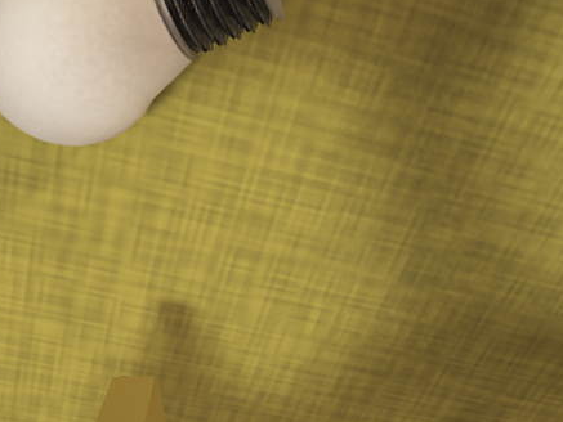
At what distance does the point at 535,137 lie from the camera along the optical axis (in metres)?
0.102

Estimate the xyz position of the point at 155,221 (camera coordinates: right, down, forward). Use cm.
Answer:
(-2.0, 0.2, 10.9)

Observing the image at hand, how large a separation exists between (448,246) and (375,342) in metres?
0.024

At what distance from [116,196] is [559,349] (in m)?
0.084

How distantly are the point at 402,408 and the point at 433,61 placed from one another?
7.1 cm

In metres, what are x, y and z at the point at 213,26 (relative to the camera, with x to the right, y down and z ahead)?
(-0.008, -0.021, 0.077)

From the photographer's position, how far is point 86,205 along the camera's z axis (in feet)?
0.350

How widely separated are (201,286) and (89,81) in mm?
51

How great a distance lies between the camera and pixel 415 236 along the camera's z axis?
111 millimetres

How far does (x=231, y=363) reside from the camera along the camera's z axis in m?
0.126

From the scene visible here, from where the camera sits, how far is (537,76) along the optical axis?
97 mm

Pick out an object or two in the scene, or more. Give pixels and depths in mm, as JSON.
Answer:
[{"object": "bulb", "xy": [102, 48], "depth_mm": 73}]

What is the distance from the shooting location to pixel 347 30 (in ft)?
0.304

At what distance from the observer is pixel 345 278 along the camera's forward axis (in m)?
0.116

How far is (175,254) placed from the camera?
0.368 ft
